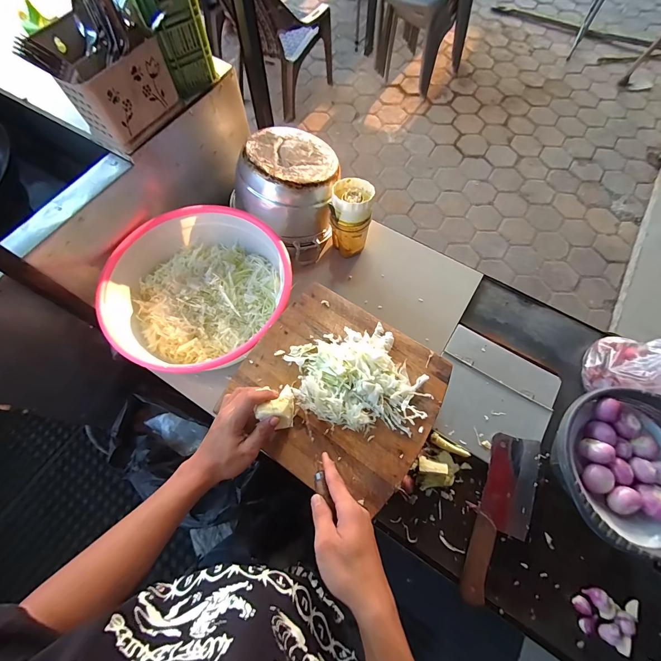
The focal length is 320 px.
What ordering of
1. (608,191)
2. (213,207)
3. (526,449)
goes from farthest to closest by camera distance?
(608,191) → (213,207) → (526,449)

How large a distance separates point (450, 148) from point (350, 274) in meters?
2.03

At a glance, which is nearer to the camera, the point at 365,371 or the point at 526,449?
the point at 365,371

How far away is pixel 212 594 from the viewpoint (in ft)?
1.05

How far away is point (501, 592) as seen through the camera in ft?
1.77

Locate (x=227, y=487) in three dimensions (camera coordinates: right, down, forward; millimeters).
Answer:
(-269, 411, 845)

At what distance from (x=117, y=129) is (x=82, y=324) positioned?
374 mm

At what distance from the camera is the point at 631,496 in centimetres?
50.7

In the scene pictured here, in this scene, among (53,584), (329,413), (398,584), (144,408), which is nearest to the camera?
(53,584)

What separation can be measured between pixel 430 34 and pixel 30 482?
10.294 ft

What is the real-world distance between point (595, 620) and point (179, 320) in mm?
874

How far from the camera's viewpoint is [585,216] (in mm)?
2051

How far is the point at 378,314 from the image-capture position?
0.73 metres

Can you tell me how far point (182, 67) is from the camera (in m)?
0.58

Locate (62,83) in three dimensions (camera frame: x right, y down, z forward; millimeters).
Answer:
(-387, -357, 468)

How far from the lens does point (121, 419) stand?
79.0cm

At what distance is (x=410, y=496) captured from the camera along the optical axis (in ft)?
1.94

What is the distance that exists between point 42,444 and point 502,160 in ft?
10.15

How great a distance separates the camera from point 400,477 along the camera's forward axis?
0.46m

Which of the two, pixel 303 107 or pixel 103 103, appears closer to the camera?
pixel 103 103

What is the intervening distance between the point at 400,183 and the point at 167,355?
1.93m

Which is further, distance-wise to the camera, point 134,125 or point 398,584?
point 398,584

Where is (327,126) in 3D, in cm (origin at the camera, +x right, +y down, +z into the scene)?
(-2.2, -145.1, 229.8)
